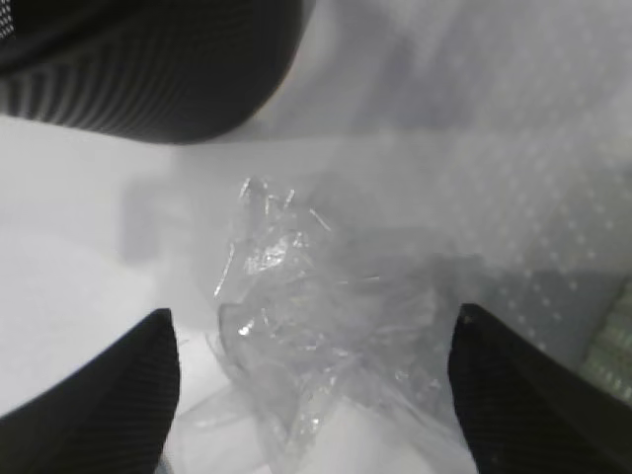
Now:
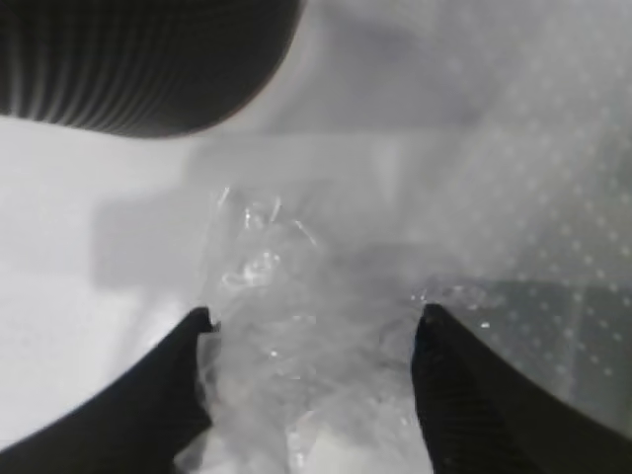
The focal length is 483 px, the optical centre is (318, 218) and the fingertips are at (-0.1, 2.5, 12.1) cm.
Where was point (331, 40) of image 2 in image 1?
[336, 43]
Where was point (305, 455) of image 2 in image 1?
[321, 421]
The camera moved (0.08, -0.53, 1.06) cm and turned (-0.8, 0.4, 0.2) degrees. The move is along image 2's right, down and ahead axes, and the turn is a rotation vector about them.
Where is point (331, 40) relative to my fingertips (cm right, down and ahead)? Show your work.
Match in image 1: (336, 43)
Lens distortion: small
With the camera's turn undone = (336, 43) rotated by (0.8, -0.4, -0.2) degrees = (332, 35)
Disparity in y = 35 - 40 = -5 px, too small to triangulate
Depth ≈ 12.5 cm
Right of the camera = (x - centre x) × depth / focal length = (331 - 318) × 12.5 / 483 = 0.3 cm
Down from the camera = (y - centre y) × depth / focal length = (40 - 218) × 12.5 / 483 = -4.6 cm
Offset = (right, down, depth) - fingertips = (0.3, -4.6, 12.5) - (-0.1, 2.5, 12.1) = (0.4, -7.1, 0.4) cm
If I closed now, would that point be between the fingertips? no
